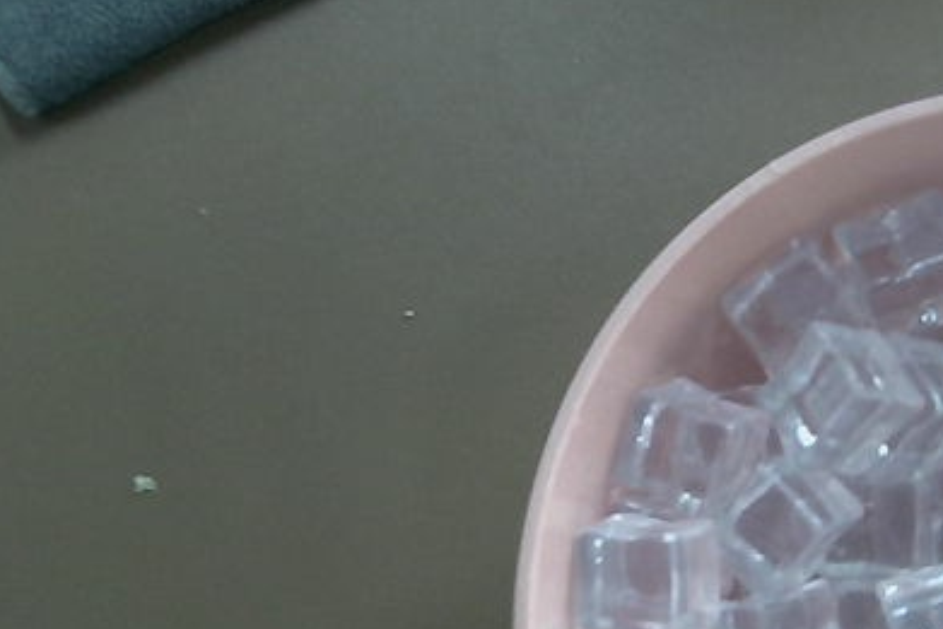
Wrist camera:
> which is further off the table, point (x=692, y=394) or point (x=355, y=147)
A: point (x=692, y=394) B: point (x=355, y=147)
A
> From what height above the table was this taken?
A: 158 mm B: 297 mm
B
